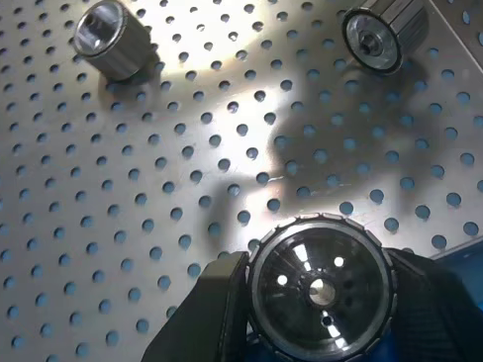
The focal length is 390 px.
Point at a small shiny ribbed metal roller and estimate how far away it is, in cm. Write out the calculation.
Position in the image: (112, 40)
Edges: (85, 14), (139, 68)
Size in the image = √((139 − 85)² + (68 − 14)²) = 76 px
Actual size ≈ 3.8 cm
Depth = focal length × actual size ÷ size in the image = 390 × 3.8 ÷ 76 = 19.5 cm
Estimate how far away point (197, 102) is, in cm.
19.9
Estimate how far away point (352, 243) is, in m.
0.098
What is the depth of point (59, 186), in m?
0.193
